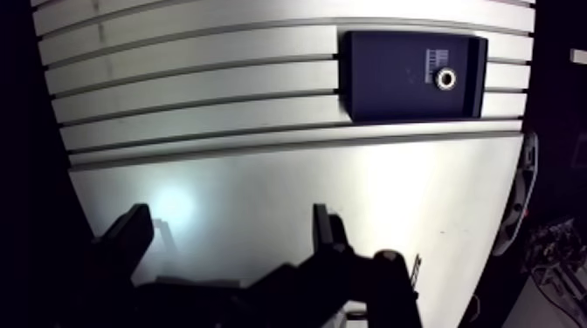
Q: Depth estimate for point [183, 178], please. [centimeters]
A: 49.7cm
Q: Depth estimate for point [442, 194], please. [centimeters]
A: 54.1cm
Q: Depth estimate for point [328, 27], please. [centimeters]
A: 41.2cm
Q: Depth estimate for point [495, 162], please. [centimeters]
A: 51.3cm
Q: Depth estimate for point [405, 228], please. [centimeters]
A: 57.1cm
